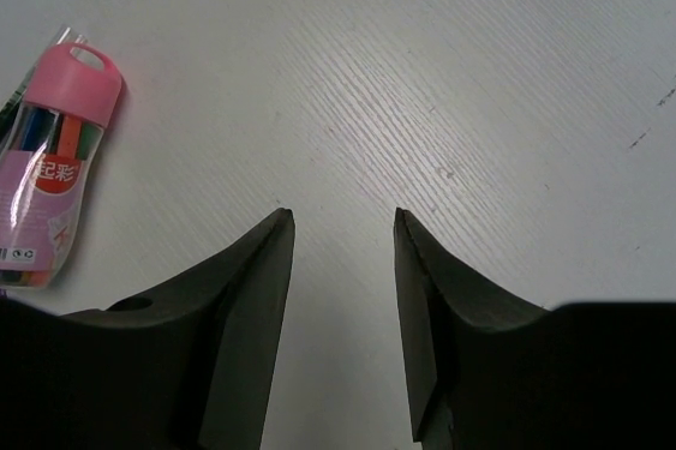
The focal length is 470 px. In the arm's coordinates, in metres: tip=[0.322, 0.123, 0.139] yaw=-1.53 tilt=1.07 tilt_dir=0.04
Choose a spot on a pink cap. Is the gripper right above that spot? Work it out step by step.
Pink cap: pixel (65, 84)
Going straight down, the gripper lands at: (351, 236)
Error right in the picture ≈ -0.154 m
Error up in the picture ≈ 0.078 m
Picture right, in the arm's axes = (cos(yaw), sin(yaw)) = (cos(-1.53), sin(-1.53)) = (0.041, -0.999)
Picture up, in the arm's axes = (-sin(yaw), cos(yaw)) = (0.999, 0.041)
Move = error right × picture right + error up × picture up = -0.154 × (0.041, -0.999) + 0.078 × (0.999, 0.041) = (0.072, 0.157) m
Goal = tip + move = (0.322, 0.123) + (0.072, 0.157) = (0.394, 0.280) m
Length of the move = √(0.072² + 0.157²) = 0.173 m
Lined up (within 0.02 m)? 0.173 ≥ 0.02, so no
